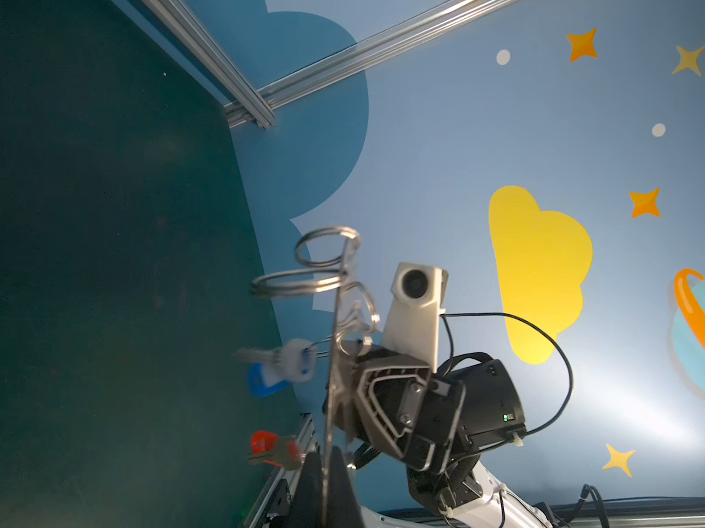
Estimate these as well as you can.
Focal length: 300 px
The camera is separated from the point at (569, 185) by 66.1 cm.
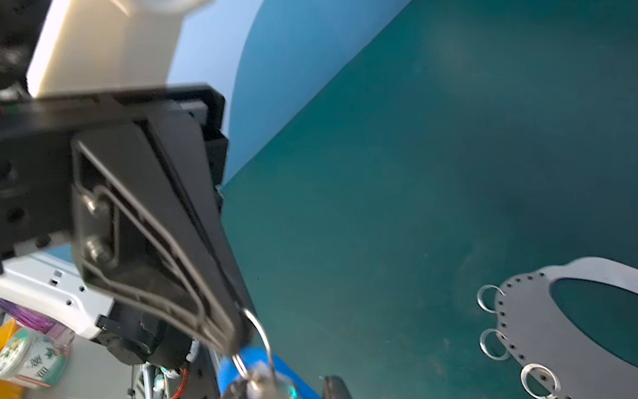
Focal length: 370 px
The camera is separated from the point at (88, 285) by 13.7 cm.
